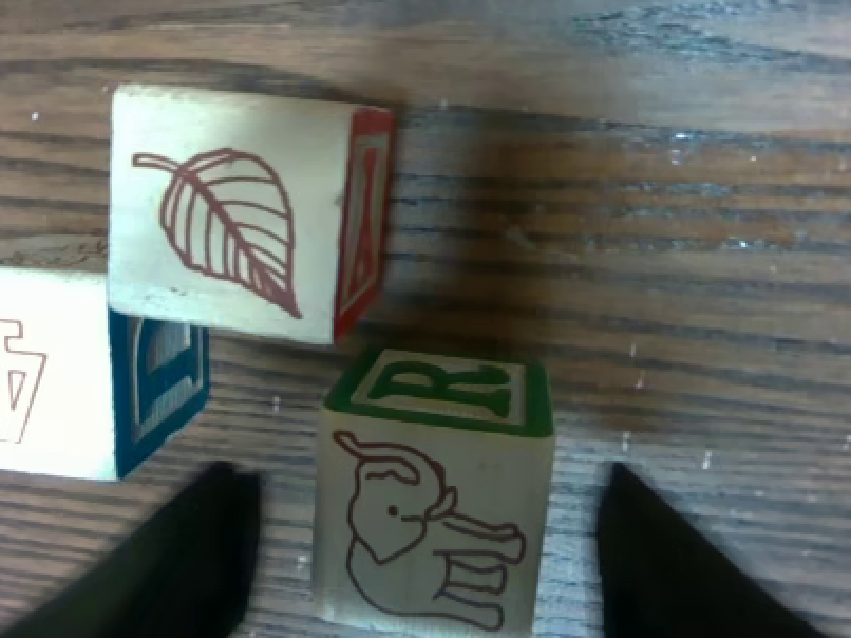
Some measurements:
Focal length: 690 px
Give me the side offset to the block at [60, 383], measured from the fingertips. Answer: 4.6 centimetres left.
